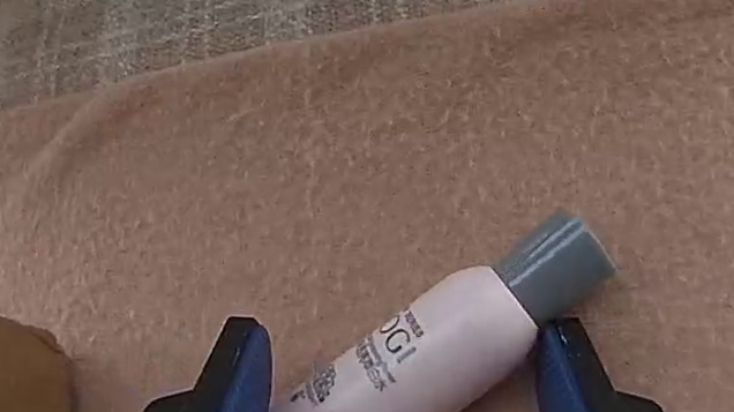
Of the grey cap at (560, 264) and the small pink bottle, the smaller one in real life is the grey cap.
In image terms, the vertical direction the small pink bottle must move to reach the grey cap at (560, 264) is up.
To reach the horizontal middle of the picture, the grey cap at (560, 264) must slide left.
